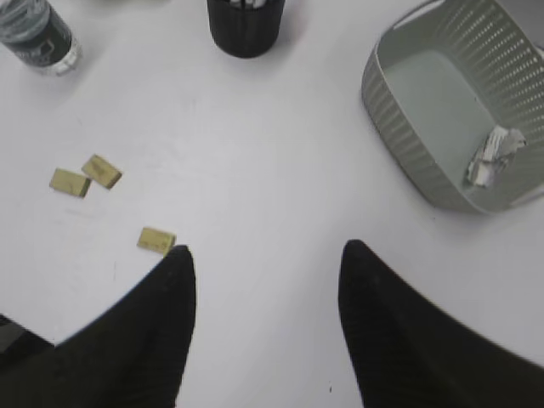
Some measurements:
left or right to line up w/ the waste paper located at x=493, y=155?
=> right
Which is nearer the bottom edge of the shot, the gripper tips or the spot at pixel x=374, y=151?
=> The gripper tips are closer to the bottom edge than the spot at pixel x=374, y=151.
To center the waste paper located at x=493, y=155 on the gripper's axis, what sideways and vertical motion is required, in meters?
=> Shift 0.246 m to the right and 0.081 m down.
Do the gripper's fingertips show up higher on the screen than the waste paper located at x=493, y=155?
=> No.
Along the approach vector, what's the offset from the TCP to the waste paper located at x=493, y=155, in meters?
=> Close to 0.320 m.
